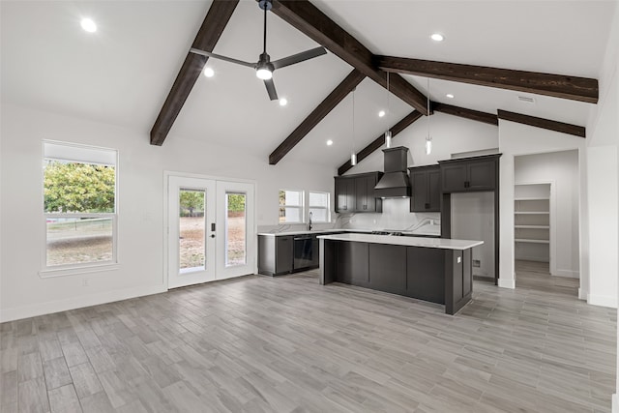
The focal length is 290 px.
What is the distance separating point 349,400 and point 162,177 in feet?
15.1

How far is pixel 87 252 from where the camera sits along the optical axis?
14.6 feet

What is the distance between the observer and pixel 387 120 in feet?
24.1

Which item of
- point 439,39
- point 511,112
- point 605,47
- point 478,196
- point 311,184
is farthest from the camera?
point 311,184

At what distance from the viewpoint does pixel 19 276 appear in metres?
3.84

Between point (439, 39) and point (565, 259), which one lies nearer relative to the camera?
point (439, 39)

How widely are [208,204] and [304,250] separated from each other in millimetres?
2436

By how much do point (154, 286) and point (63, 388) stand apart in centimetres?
280

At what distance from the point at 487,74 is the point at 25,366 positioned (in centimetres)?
574

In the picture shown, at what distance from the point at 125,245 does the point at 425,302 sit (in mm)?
4814

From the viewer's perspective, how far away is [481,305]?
4348 millimetres

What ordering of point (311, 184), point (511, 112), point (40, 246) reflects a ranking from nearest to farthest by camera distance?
point (40, 246), point (511, 112), point (311, 184)

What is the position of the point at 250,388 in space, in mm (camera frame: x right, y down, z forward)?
(-473, 1447, 2332)

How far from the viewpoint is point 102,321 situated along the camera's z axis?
12.2 ft

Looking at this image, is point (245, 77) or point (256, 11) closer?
point (256, 11)

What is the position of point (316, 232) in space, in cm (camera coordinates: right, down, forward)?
(18, 65, 730)

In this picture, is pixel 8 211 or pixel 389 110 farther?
pixel 389 110

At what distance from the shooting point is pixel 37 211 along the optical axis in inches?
156

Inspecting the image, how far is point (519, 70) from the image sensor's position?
3363mm

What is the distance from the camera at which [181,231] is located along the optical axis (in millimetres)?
5449

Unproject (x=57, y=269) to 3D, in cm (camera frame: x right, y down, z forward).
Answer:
(-356, 89, 414)

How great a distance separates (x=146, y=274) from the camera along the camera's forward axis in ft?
16.3

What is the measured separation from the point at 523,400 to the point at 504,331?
1397 mm
